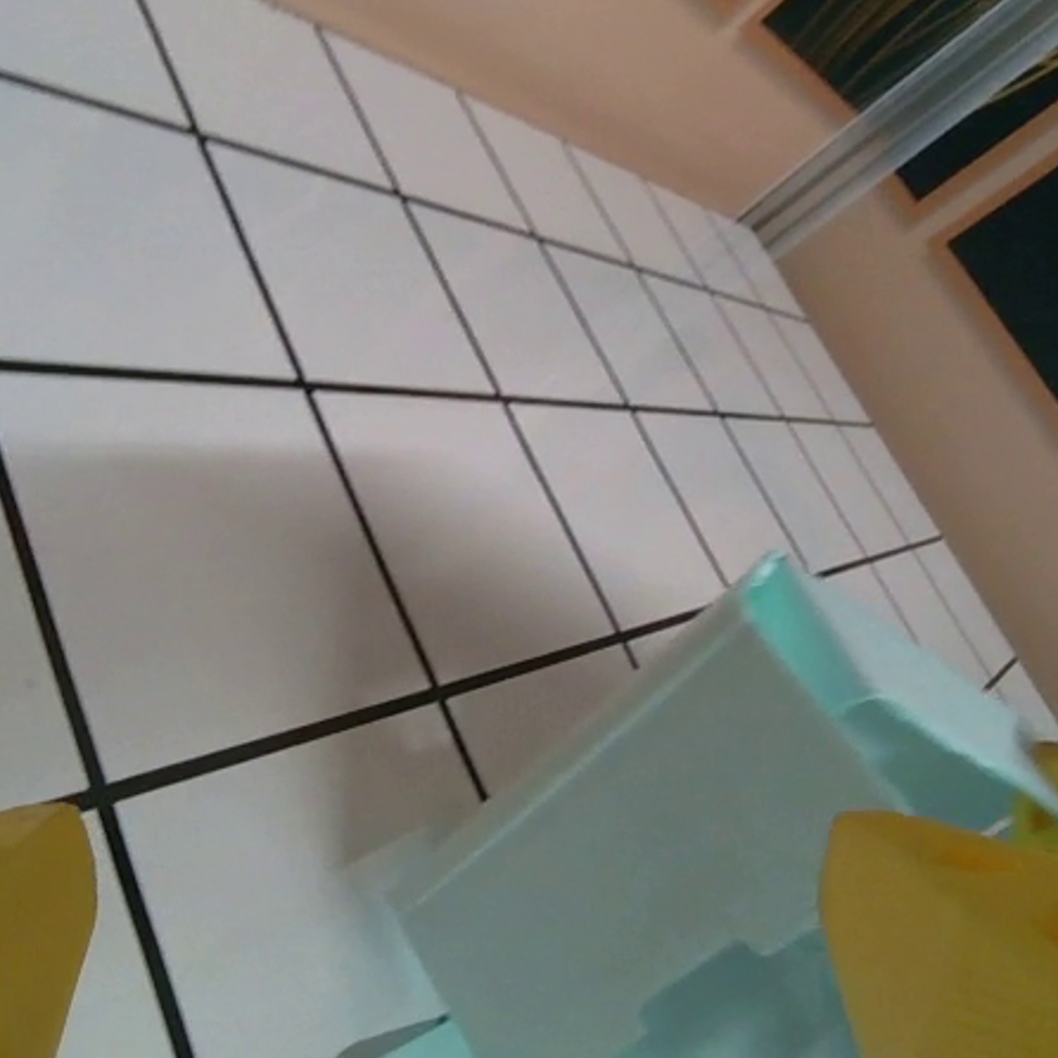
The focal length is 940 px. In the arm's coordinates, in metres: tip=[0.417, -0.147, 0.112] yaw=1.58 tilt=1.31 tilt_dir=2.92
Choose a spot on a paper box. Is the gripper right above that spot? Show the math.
Paper box: at (636, 864)
Spot straight below the gripper: (40, 1053)
Error right in the image ≈ 0.071 m
Error up in the image ≈ 0.029 m
Image right, in the arm's axes = (cos(yaw), sin(yaw)) = (cos(1.58), sin(1.58)) = (-0.009, 1.000)
Image up, in the arm's axes = (-sin(yaw), cos(yaw)) = (-1.000, -0.009)
Move = error right × image right + error up × image up = 0.071 × (-0.009, 1.000) + 0.029 × (-1.000, -0.009) = (-0.030, 0.071) m
Target = tip + move = (0.417, -0.147) + (-0.030, 0.071) = (0.387, -0.076) m
Length of the move = √((-0.030)² + 0.071²) = 0.077 m
Lined up (within 0.02 m)? 0.077 ≥ 0.02, so no
